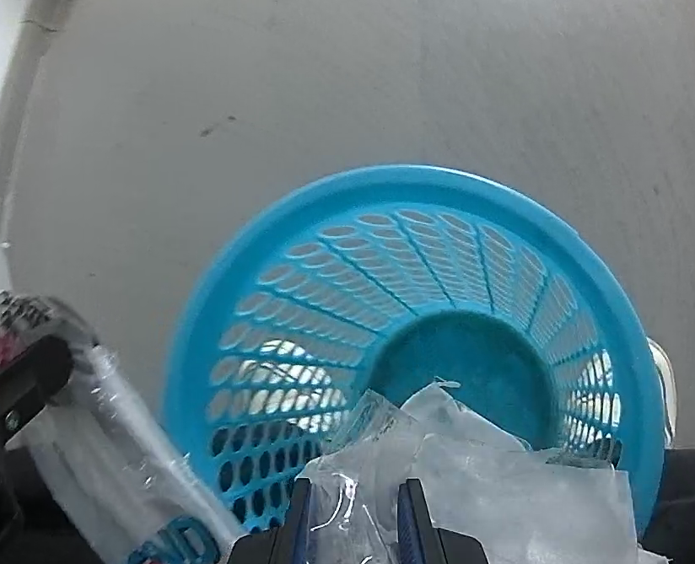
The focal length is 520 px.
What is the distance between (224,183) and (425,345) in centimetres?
30.0

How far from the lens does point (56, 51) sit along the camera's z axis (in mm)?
787

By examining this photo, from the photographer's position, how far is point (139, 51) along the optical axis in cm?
69.4

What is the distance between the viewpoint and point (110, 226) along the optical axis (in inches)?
25.44

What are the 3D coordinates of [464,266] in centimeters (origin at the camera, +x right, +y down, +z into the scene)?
(7.9, -1.2, 34.7)

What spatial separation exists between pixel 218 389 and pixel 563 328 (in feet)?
0.70

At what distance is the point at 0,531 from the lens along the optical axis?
0.08m

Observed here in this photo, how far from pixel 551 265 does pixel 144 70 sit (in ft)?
2.20

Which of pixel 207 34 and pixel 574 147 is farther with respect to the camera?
pixel 207 34

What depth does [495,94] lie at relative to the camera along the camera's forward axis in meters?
0.50

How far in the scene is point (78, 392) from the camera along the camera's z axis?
5.94 inches

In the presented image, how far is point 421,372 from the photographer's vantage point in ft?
1.54

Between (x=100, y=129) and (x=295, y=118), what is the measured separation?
0.33m

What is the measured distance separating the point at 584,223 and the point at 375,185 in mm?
279

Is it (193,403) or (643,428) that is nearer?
(643,428)

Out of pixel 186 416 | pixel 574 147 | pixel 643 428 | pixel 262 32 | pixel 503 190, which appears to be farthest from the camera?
pixel 262 32

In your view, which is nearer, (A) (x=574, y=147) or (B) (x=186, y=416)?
(B) (x=186, y=416)

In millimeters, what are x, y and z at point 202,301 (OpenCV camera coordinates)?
(-80, 9, 280)

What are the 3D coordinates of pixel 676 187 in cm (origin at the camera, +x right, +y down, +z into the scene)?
(31.0, -10.4, 42.0)

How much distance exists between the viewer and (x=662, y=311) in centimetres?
40.8

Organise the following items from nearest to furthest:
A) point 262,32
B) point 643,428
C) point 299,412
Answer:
point 643,428, point 299,412, point 262,32

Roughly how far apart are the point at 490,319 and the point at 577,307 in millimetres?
219

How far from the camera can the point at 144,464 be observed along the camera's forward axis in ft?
0.49
